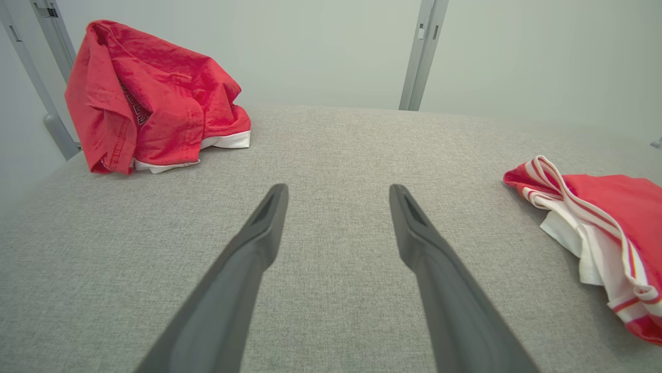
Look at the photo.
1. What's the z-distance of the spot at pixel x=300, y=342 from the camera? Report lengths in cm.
About 16.0 centimetres from the camera.
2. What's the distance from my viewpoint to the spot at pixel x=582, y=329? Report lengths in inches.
6.8 inches.
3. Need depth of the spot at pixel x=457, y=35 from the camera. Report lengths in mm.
648 millimetres, roughly.
